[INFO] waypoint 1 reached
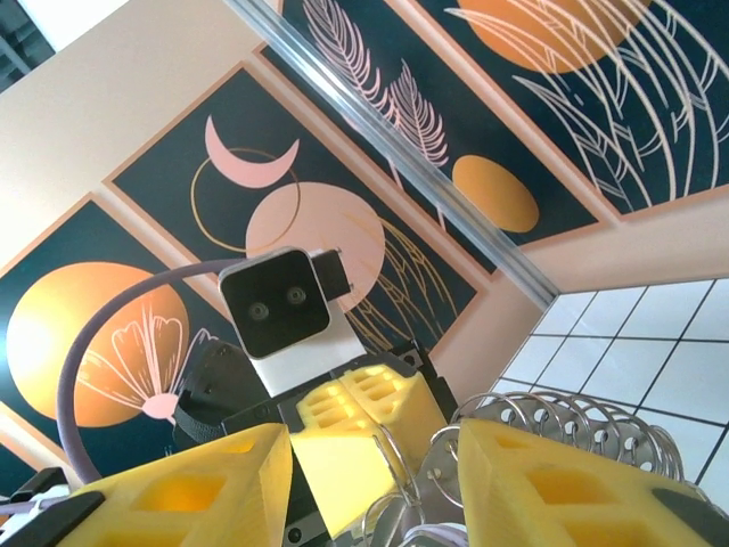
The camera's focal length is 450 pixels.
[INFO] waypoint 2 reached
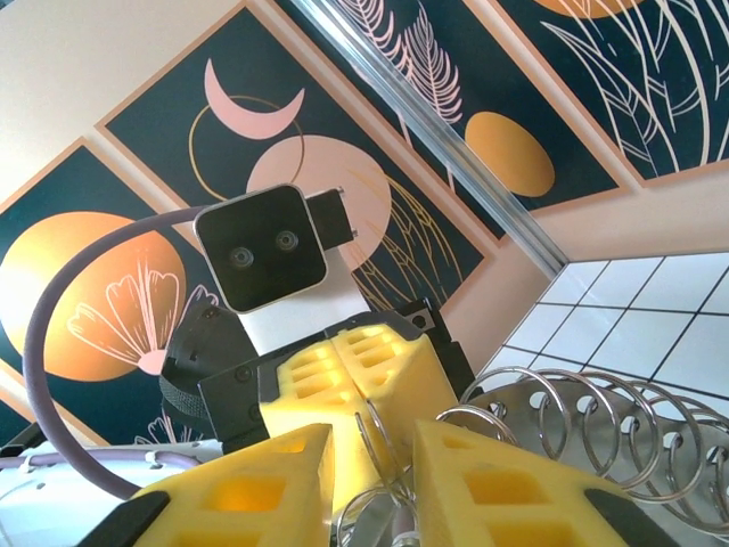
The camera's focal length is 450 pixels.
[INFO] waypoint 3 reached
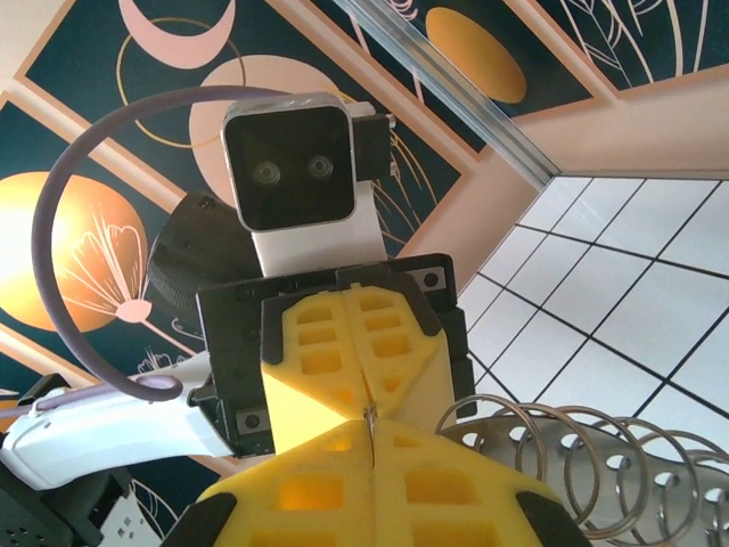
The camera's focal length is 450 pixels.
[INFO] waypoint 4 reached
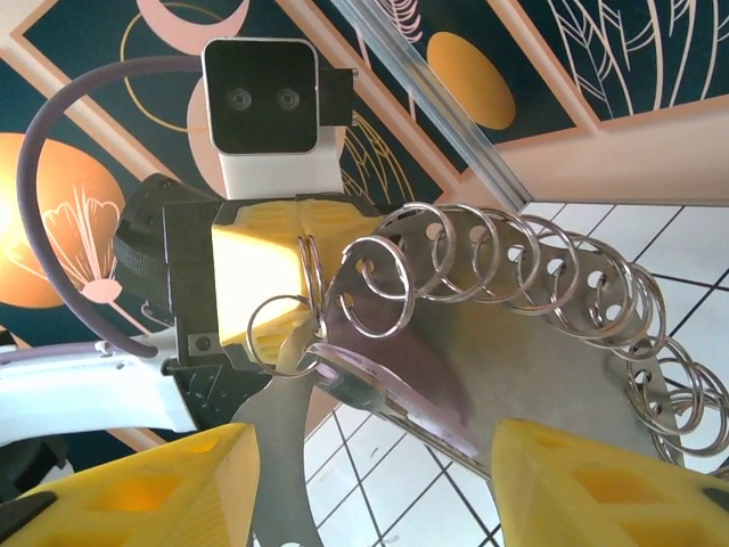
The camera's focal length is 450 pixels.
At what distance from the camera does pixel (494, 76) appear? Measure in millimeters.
628 mm
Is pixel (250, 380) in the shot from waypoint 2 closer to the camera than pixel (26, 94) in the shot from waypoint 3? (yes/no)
Yes
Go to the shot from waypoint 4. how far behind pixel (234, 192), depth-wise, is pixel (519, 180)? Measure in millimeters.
626 mm
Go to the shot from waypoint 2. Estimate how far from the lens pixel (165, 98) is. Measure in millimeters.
715 mm
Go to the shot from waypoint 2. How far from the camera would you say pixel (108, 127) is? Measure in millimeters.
693 mm
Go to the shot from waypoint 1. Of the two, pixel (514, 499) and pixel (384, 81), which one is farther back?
Pixel (384, 81)
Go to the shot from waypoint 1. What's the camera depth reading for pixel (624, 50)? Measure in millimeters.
450 mm
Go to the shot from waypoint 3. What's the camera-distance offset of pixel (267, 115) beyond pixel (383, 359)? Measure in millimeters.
26 mm
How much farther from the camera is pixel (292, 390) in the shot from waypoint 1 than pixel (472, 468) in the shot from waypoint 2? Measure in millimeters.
131 mm
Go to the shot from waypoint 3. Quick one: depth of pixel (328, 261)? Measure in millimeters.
173 mm
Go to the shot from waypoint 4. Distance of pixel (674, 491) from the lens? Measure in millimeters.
62 mm
